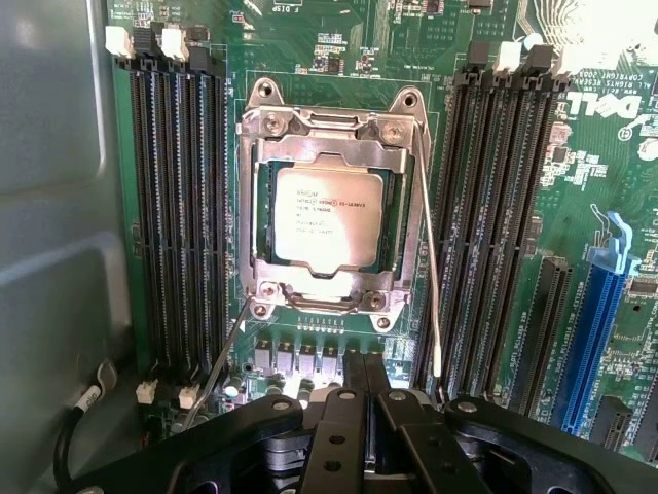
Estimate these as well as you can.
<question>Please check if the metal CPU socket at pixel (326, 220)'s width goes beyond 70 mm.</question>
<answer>No.</answer>
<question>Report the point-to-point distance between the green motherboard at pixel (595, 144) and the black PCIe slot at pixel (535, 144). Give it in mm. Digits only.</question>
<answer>25</answer>
